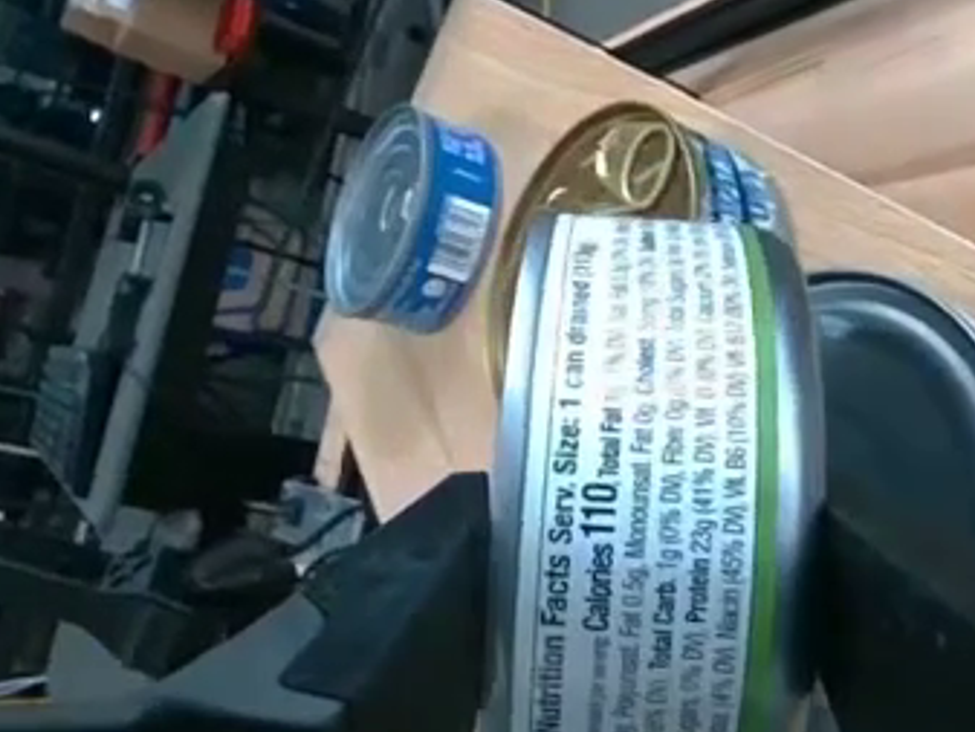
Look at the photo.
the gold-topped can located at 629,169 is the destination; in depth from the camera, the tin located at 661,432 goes farther
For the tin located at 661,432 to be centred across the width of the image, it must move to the left.
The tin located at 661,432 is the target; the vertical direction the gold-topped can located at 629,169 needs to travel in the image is down.
